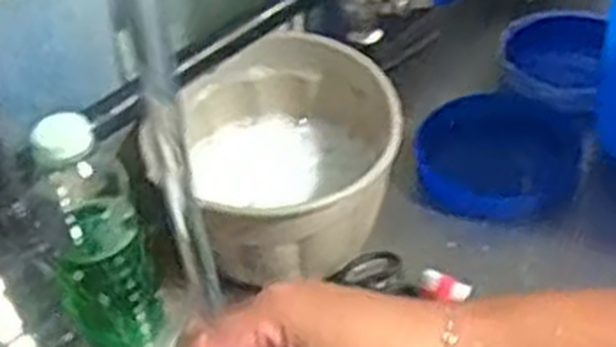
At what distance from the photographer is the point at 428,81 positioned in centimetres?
93.0

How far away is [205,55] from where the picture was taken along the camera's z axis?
69.4 cm

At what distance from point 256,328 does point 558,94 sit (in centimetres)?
46.0

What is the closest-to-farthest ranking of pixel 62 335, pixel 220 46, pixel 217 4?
pixel 62 335 < pixel 220 46 < pixel 217 4

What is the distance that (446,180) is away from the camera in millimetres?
723

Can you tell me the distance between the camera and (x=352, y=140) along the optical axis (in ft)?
2.376

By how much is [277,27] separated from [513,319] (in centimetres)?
39.9

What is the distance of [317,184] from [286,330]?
1.074 ft

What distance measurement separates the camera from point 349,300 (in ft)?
1.323

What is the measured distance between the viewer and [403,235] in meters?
0.711

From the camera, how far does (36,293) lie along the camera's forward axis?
607 millimetres

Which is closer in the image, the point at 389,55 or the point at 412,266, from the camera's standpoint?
the point at 412,266

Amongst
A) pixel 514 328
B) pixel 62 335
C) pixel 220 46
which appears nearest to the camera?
pixel 514 328

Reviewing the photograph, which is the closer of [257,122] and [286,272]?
[286,272]

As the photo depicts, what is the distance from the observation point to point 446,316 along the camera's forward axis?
15.38 inches

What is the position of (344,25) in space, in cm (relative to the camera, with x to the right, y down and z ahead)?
(2.7, -11.0, 74.2)

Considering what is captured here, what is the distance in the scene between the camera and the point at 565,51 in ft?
2.741

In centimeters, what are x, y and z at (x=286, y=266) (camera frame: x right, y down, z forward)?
(-1.4, 6.1, 65.2)

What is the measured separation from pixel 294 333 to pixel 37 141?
240 millimetres

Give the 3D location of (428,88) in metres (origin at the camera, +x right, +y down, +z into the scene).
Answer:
(0.113, -0.079, 0.933)

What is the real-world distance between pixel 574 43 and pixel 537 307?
50.6cm

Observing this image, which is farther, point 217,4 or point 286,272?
point 217,4

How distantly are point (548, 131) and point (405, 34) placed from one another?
203 millimetres
